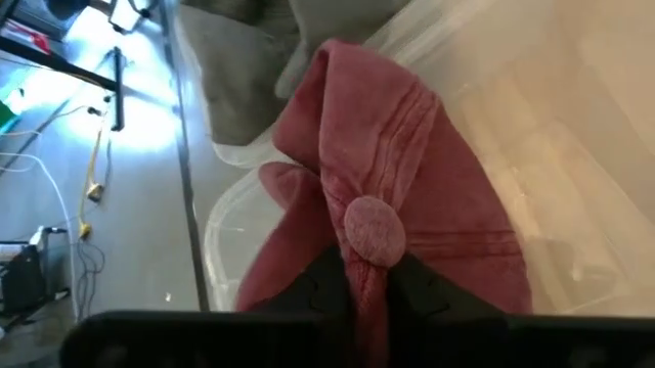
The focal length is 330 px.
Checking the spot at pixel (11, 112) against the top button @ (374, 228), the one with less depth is the top button @ (374, 228).
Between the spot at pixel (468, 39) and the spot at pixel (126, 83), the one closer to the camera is the spot at pixel (468, 39).
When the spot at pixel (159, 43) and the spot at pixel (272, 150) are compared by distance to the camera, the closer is the spot at pixel (272, 150).
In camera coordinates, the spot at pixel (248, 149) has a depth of 210 mm.
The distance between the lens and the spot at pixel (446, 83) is 301 mm.
